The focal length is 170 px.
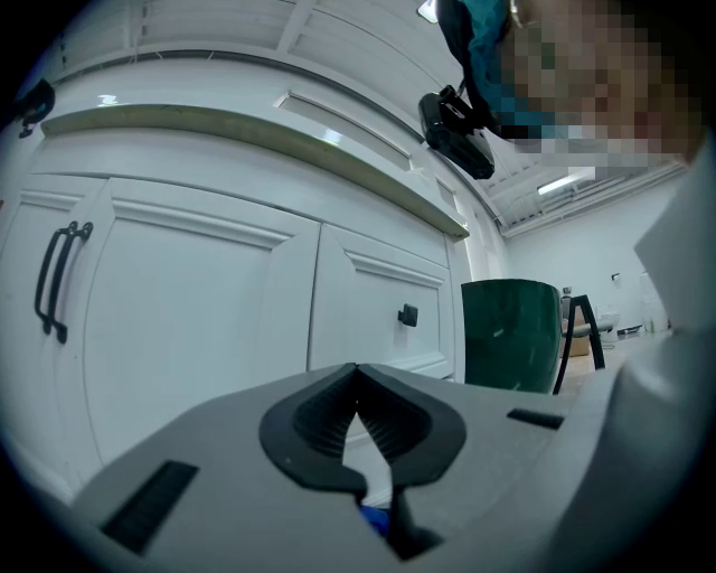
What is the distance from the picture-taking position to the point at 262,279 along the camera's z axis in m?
0.158

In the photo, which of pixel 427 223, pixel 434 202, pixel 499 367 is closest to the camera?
pixel 434 202

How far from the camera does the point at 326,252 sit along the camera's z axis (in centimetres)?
19.7

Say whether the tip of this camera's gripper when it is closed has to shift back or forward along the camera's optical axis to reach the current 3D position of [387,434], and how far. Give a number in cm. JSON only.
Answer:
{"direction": "back", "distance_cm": 3.9}

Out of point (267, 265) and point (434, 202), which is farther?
point (434, 202)

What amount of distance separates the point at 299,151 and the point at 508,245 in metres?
5.027

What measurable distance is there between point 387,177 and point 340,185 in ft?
0.255

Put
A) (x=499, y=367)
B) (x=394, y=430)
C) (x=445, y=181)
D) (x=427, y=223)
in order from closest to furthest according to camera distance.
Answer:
(x=394, y=430)
(x=427, y=223)
(x=499, y=367)
(x=445, y=181)

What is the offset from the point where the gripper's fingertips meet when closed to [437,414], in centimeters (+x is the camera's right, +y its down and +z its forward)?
(2.3, -0.3, -6.0)

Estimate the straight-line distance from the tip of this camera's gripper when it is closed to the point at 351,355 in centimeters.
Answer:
9.1

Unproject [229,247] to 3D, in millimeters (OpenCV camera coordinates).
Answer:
(-128, -35, 146)

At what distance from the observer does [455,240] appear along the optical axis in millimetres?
409

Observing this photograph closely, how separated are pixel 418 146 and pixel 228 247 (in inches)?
104.45

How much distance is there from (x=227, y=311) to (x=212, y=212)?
10.5cm

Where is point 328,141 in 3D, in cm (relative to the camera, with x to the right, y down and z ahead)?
(-3.7, -19.2, 18.8)

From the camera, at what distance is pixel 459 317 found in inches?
13.30

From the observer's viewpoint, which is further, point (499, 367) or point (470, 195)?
point (470, 195)

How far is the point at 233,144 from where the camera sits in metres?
0.155

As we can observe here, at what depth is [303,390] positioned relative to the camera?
0.233 ft

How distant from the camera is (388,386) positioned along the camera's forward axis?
75 millimetres

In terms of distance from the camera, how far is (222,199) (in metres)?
0.143

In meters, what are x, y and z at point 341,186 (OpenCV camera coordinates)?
(-0.021, -0.147, 0.235)

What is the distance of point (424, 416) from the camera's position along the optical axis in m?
0.052

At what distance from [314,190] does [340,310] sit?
16.3 cm

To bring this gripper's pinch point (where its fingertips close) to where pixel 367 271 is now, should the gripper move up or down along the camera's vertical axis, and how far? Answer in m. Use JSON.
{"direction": "up", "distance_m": 0.068}

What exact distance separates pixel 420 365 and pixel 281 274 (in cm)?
24.4

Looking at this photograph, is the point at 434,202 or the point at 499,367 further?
the point at 499,367
